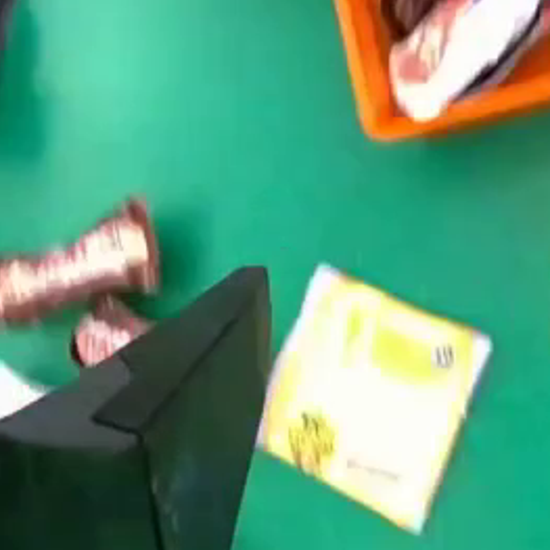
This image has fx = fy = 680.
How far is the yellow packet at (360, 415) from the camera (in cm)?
26.9
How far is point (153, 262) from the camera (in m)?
0.30
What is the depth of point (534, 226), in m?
0.28
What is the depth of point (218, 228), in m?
0.32
